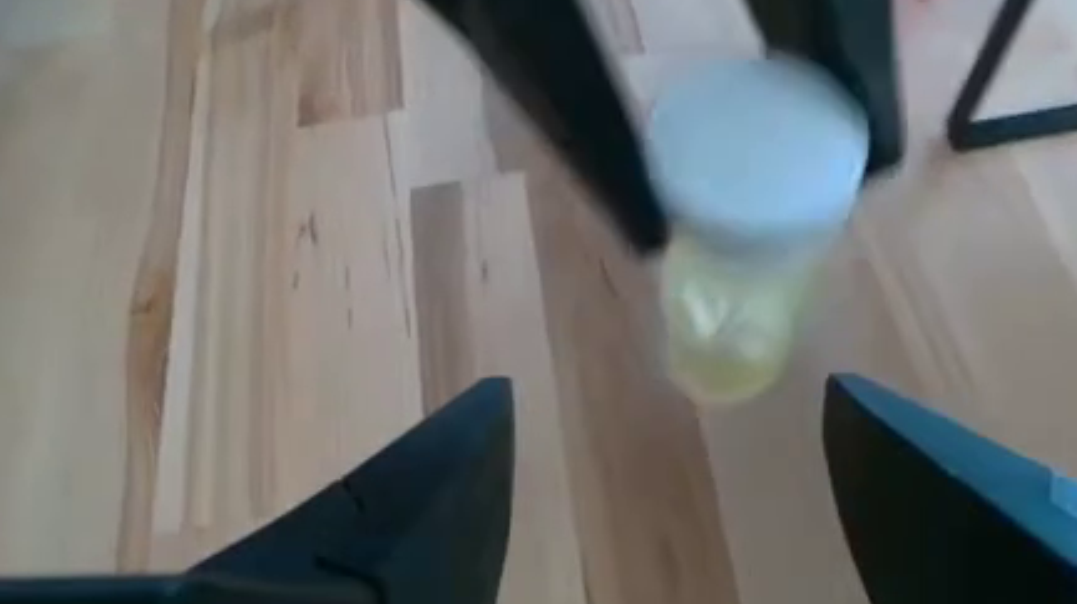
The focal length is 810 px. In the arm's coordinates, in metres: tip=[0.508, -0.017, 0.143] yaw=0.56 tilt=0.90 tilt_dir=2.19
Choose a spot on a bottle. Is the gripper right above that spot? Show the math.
Bottle: at (742, 229)
Going straight down, the gripper lands at: (684, 591)
Error right in the picture ≈ 0.007 m
Error up in the picture ≈ 0.013 m
Picture right, in the arm's axes = (cos(yaw), sin(yaw)) = (cos(0.56), sin(0.56)) = (0.847, 0.531)
Picture up, in the arm's axes = (-sin(yaw), cos(yaw)) = (-0.531, 0.847)
Move = error right * picture right + error up * picture up = 0.007 * (0.847, 0.531) + 0.013 * (-0.531, 0.847) = (-0.001, 0.015) m
Goal = tip + move = (0.508, -0.017) + (-0.001, 0.015) = (0.507, -0.002) m
Distance to move = sqrt((-0.001)^2 + 0.015^2) = 0.015 m
Lined up (within 0.02 m)? 0.015 < 0.02, so yes
